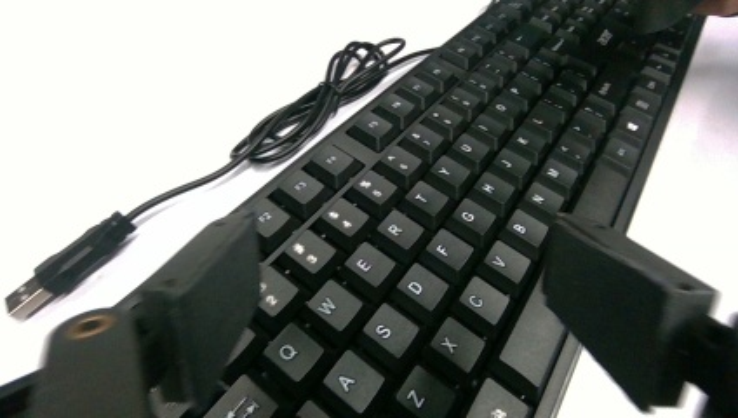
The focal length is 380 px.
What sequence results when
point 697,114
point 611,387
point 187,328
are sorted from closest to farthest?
point 187,328 → point 611,387 → point 697,114

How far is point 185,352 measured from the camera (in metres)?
0.06

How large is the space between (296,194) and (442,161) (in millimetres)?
65

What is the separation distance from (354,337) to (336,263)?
26 mm

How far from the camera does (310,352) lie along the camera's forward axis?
114mm

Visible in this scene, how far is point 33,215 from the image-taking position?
0.517 feet

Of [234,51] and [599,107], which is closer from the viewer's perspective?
[599,107]

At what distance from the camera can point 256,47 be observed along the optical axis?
24.4 cm

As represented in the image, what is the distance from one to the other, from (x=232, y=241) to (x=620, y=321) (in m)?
0.08

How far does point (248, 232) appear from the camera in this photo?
88 mm

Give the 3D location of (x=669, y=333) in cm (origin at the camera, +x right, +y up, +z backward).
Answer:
(4.9, -2.0, -6.1)

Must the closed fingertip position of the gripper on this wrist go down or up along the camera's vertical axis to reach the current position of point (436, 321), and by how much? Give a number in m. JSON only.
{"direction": "down", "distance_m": 0.030}

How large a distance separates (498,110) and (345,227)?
4.13 inches

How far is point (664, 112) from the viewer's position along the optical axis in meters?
0.21

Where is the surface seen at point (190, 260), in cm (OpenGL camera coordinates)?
(-3.4, -1.0, -7.1)

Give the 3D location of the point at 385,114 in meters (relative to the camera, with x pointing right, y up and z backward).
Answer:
(0.008, 0.046, -0.182)

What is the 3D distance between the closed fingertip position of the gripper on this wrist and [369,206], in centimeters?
3.8

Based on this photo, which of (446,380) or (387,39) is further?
(387,39)

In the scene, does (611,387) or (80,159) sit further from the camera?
(80,159)

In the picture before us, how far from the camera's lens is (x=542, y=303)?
0.13 metres

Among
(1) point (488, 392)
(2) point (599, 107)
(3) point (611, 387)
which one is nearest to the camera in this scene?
(1) point (488, 392)

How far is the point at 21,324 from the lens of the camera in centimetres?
13.1

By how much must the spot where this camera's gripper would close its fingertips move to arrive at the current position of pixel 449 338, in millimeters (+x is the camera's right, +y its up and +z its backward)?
(16, -34, -7)

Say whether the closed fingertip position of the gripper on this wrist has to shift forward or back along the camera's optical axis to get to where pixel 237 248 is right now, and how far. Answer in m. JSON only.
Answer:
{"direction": "back", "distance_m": 0.031}

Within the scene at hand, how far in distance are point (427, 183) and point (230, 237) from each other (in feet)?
0.33

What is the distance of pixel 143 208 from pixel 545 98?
0.657 feet

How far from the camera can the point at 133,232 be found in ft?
0.49
